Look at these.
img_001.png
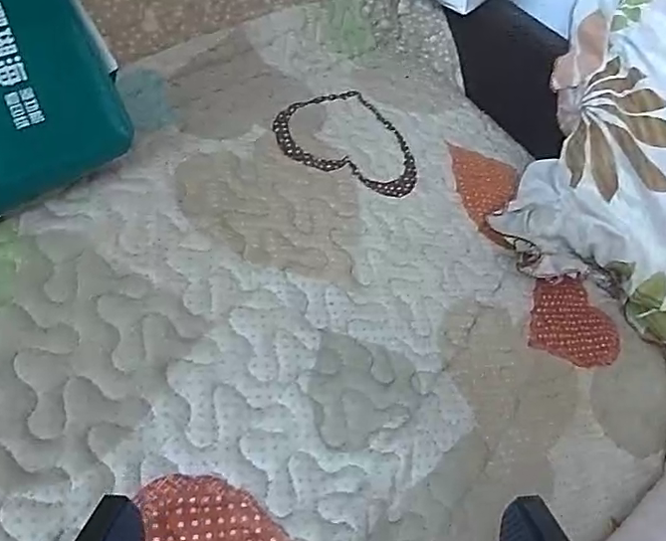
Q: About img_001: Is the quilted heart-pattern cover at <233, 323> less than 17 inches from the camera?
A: yes
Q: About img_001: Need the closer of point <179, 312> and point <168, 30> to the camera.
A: point <179, 312>
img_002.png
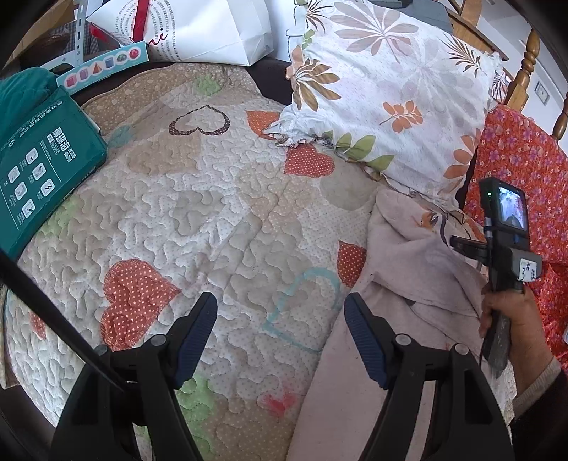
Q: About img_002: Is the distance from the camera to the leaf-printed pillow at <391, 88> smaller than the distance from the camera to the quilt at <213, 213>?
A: no
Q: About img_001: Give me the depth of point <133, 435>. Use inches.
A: 8.8 inches
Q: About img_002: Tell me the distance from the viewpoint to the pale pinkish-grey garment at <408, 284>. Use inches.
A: 9.7 inches
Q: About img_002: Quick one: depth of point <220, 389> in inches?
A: 5.6 inches
